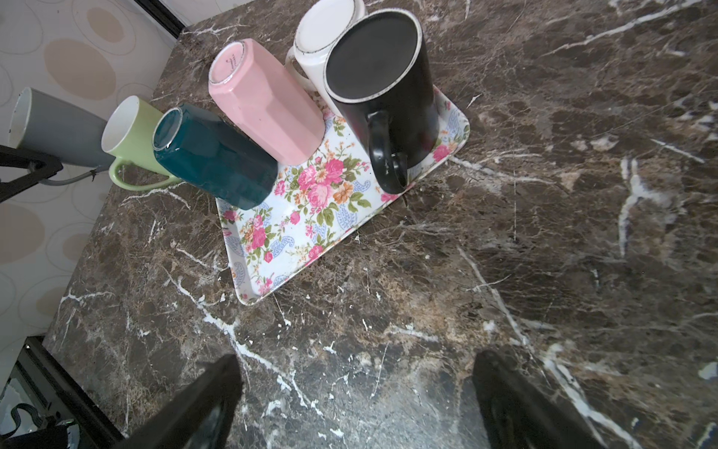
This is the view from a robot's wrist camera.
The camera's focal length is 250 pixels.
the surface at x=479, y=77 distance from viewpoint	10.0 in
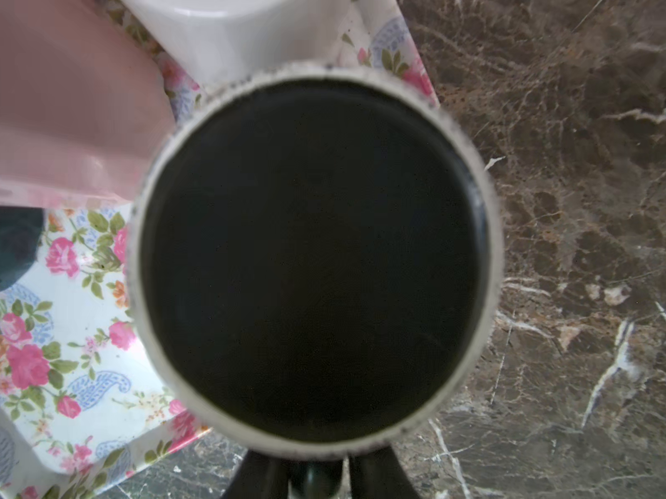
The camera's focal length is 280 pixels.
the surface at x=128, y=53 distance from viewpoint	4.2 in
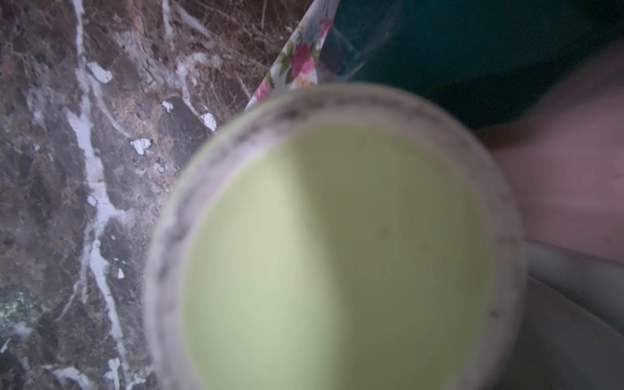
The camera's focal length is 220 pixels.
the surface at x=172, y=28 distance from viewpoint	4.7 in
